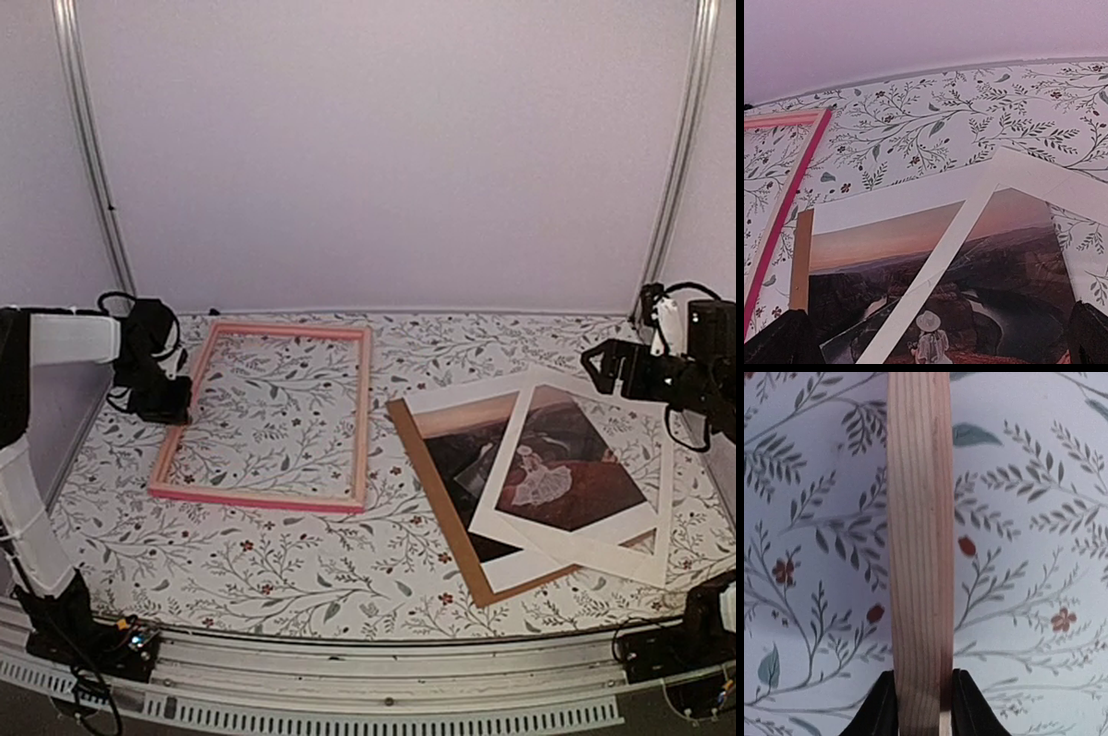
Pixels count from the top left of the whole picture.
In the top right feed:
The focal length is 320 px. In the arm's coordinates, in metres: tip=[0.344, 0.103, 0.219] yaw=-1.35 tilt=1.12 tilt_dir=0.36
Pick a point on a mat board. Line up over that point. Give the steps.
Mat board: pixel (914, 291)
Where the gripper would land: (1004, 356)
Offset right in the image ~ -0.087 m
Offset up in the image ~ 0.076 m
Image right, in the arm's axes = (cos(yaw), sin(yaw)) = (cos(-1.35), sin(-1.35)) = (0.219, -0.976)
Image up, in the arm's axes = (-sin(yaw), cos(yaw)) = (0.976, 0.219)
Move = offset right * image right + offset up * image up = -0.087 * (0.219, -0.976) + 0.076 * (0.976, 0.219) = (0.055, 0.102) m
Goal = tip + move = (0.344, 0.103) + (0.055, 0.102) = (0.399, 0.205) m
Distance to move = sqrt(0.055**2 + 0.102**2) = 0.116 m
Lined up already (within 0.02 m)? 0.116 >= 0.02, so no
